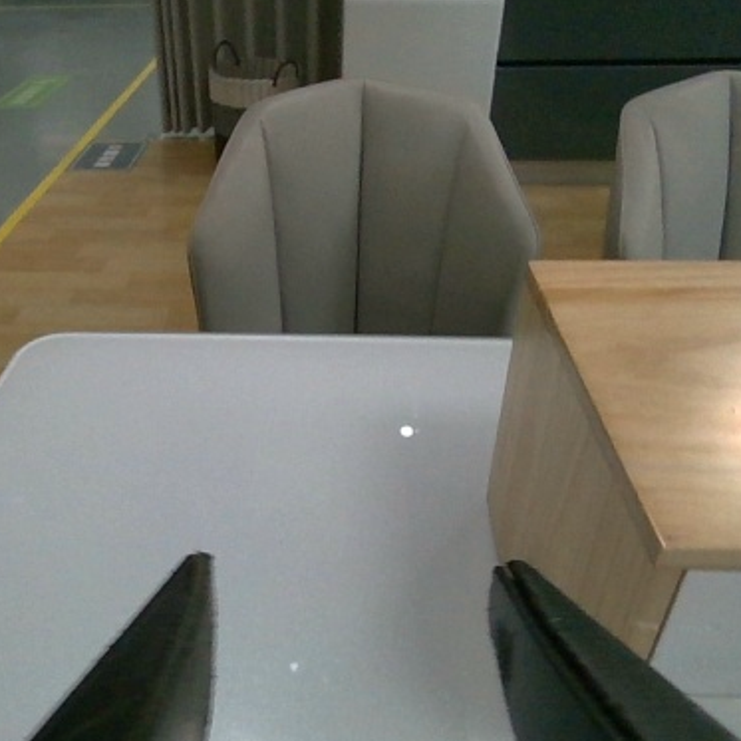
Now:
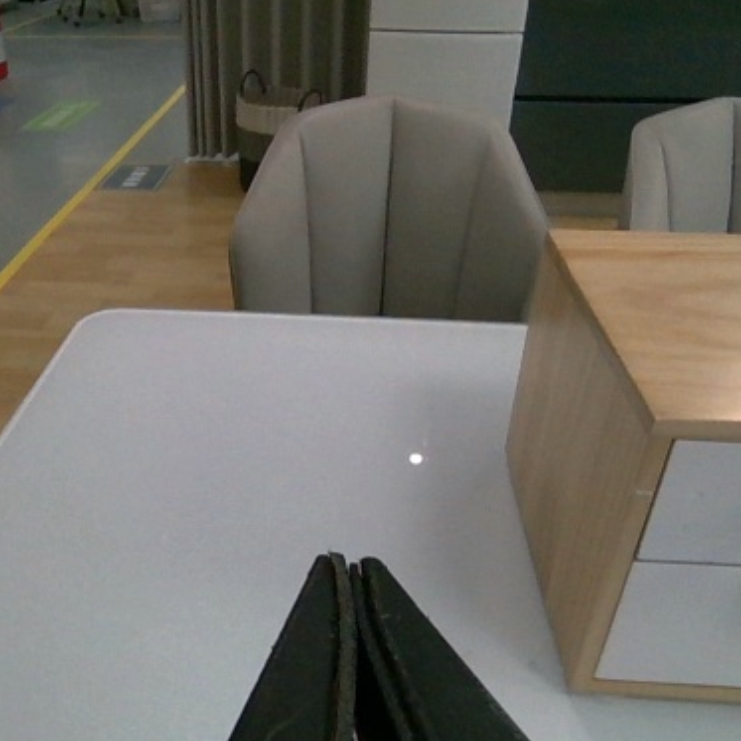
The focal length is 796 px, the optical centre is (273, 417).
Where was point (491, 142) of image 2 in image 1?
[469, 127]
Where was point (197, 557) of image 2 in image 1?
hidden
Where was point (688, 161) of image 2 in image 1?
[684, 142]
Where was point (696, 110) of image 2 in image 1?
[689, 86]
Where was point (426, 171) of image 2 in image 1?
[399, 167]
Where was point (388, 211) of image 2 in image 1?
[359, 210]
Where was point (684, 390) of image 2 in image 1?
[695, 500]
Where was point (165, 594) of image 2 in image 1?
hidden
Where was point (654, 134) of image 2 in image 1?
[645, 115]
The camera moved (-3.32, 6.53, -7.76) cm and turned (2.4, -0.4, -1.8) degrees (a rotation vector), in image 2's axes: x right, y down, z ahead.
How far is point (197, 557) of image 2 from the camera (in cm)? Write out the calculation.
Match in image 1: hidden, so can't triangulate
Depth ≈ 60.4 cm
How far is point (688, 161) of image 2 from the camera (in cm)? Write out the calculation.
Match in image 1: (684, 142)
Lens distortion: small
Without the rotation = (684, 142) rotated by (-2.4, 0.4, 1.8) degrees = (693, 191)
Shift in y = 191 − 161 = 30 px
Pixels from centre = 191 − 417 = -226 px
Depth = (focal length × move down − pixels from centre × move ahead) / shift = (796 × 6.53 − (-226) × (-7.76)) / 30 = (5197.88 − 1753.76) / 30 = 3444.12 / 30 = 114.8 cm
